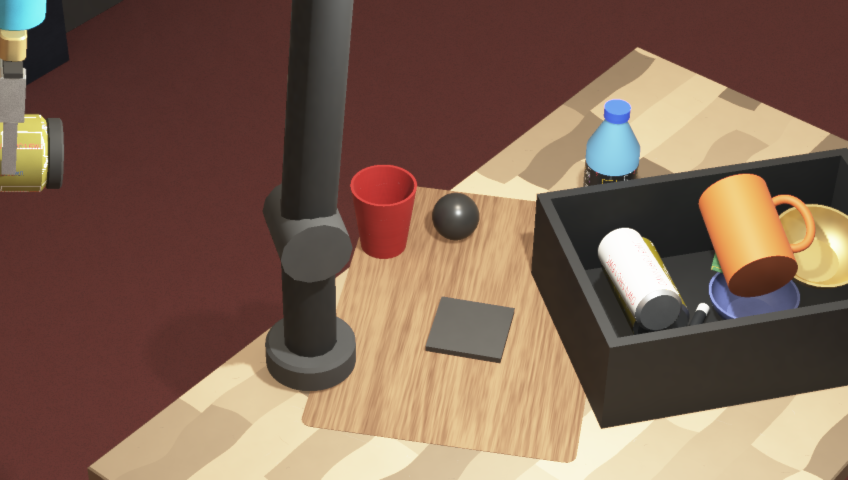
1. What's the distance to point 681,161 from the camera position? Reply in plain English.
Measured from the camera, point 681,161 is 2.39m away.
2. Quick check: how far is the can @ 639,279 from the bowl @ 824,248? Reply in plain English.
The Euclidean distance from the can @ 639,279 to the bowl @ 824,248 measures 0.26m.
3. Please tell me the depth of the cup @ 383,209 as seen from the camera. Reply in plain English.
In this image, the depth of the cup @ 383,209 is roughly 2.17m.
4. Camera distance of the tile @ 470,329? Reply in plain English.
Along the camera's viewing axis, the tile @ 470,329 is 2.13m out.
5. Estimate the distance between the camera and the can @ 639,279. Reply in plain English.
Looking through the camera, the can @ 639,279 is about 2.02m away.
6. I'm checking: point 625,341 further than 4.3m from the camera?
No
